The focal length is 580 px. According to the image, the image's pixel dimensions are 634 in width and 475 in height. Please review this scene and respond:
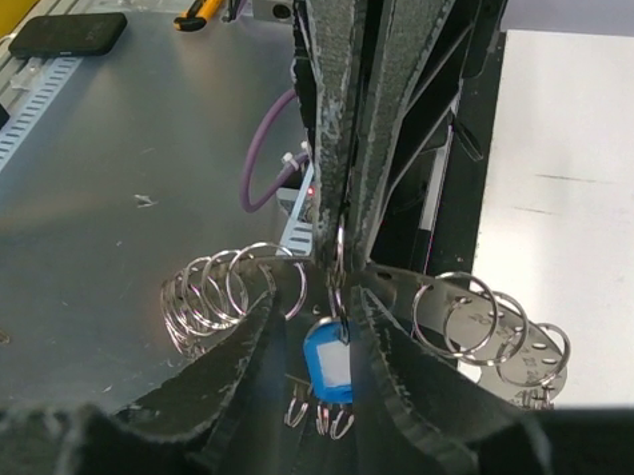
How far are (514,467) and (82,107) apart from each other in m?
0.702

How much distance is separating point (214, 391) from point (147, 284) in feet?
1.456

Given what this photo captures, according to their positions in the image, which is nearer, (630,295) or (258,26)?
(630,295)

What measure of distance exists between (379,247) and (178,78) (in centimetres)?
33.6

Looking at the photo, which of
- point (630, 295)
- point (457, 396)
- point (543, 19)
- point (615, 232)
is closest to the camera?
point (457, 396)

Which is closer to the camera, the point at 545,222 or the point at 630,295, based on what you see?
the point at 630,295

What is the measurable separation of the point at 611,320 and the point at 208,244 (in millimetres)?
337

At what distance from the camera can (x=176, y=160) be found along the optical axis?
587mm

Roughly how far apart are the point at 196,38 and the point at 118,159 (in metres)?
0.202

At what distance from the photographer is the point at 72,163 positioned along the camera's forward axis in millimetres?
608

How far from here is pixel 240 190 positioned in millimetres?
550

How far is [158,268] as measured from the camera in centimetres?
51.5

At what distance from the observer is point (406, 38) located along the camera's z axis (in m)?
0.135

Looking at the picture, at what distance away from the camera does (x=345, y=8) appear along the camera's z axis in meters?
0.136

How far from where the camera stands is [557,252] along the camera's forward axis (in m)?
0.467

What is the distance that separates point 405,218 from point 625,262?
7.06 inches

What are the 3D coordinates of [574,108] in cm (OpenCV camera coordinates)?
(25.0, -12.5, 55.4)

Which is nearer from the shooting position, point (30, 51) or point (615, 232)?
point (615, 232)

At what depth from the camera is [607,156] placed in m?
0.514

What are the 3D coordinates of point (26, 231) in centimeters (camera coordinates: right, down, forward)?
(-28.5, -0.6, 56.3)

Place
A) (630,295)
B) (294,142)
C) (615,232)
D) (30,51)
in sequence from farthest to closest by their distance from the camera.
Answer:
(30,51) → (294,142) → (615,232) → (630,295)

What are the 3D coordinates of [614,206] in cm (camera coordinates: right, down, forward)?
(25.2, -2.7, 48.4)

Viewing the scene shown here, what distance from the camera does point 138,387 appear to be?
0.453 m
